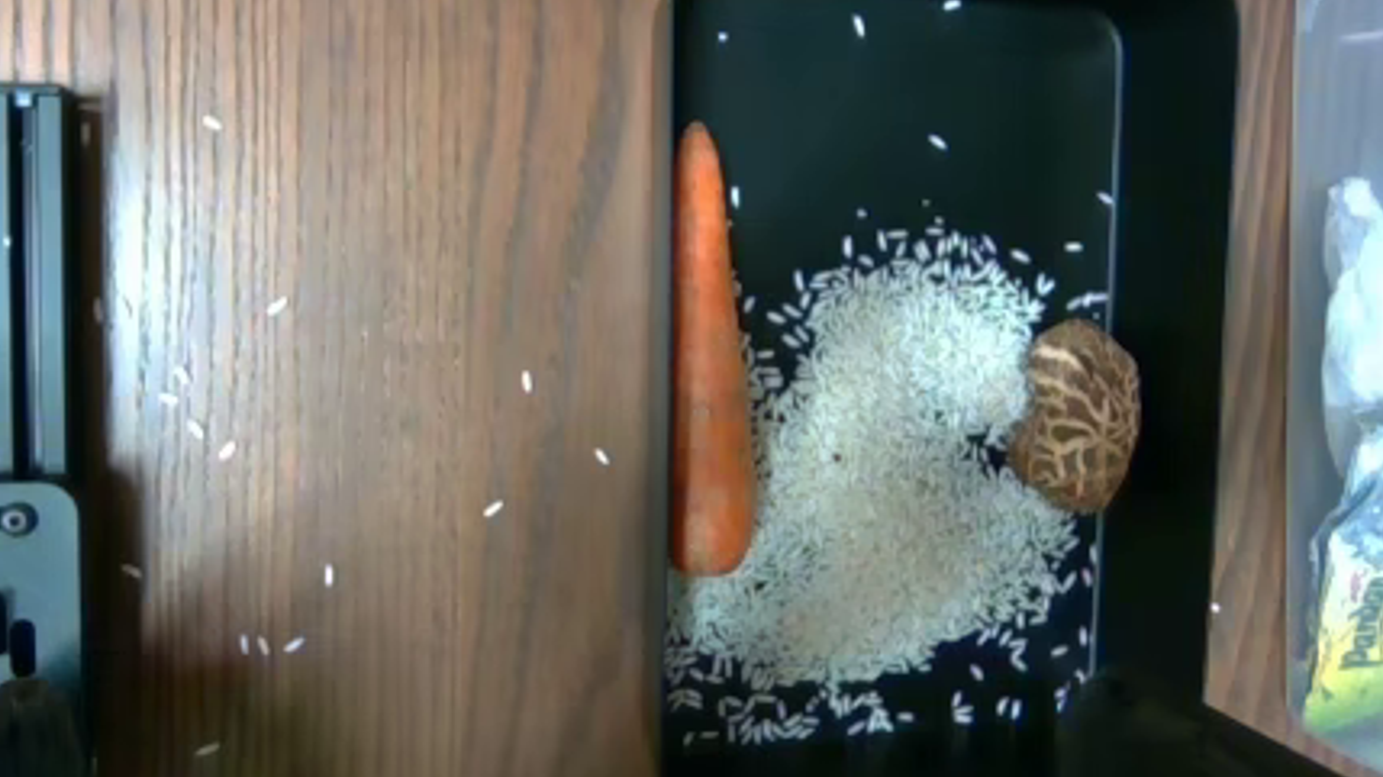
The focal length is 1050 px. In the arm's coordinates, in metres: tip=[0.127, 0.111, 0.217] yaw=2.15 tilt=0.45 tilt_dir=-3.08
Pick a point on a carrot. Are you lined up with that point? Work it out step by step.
Carrot: pixel (710, 388)
Spot straight below the gripper: (394, 420)
Offset right in the image ≈ 0.091 m
Offset up in the image ≈ 0.011 m
Image right, in the arm's axes = (cos(yaw), sin(yaw)) = (cos(2.15), sin(2.15)) = (-0.547, 0.837)
Image up, in the arm's axes = (-sin(yaw), cos(yaw)) = (-0.837, -0.547)
Move = offset right × image right + offset up × image up = 0.091 × (-0.547, 0.837) + 0.011 × (-0.837, -0.547) = (-0.059, 0.070) m
Target = tip + move = (0.127, 0.111) + (-0.059, 0.070) = (0.068, 0.181) m
Length of the move = √((-0.059)² + 0.070²) = 0.092 m
Lined up (within 0.02 m)? 0.092 ≥ 0.02, so no
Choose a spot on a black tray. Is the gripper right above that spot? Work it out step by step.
Black tray: pixel (1068, 72)
Spot straight below the gripper: (394, 420)
Offset right in the image ≈ 0.227 m
Offset up in the image ≈ 0.115 m
Image right, in the arm's axes = (cos(yaw), sin(yaw)) = (cos(2.15), sin(2.15)) = (-0.547, 0.837)
Image up, in the arm's axes = (-sin(yaw), cos(yaw)) = (-0.837, -0.547)
Move = offset right × image right + offset up × image up = 0.227 × (-0.547, 0.837) + 0.115 × (-0.837, -0.547) = (-0.220, 0.127) m
Target = tip + move = (0.127, 0.111) + (-0.220, 0.127) = (-0.093, 0.238) m
Length of the move = √((-0.220)² + 0.127²) = 0.254 m
Lined up (within 0.02 m)? 0.254 ≥ 0.02, so no
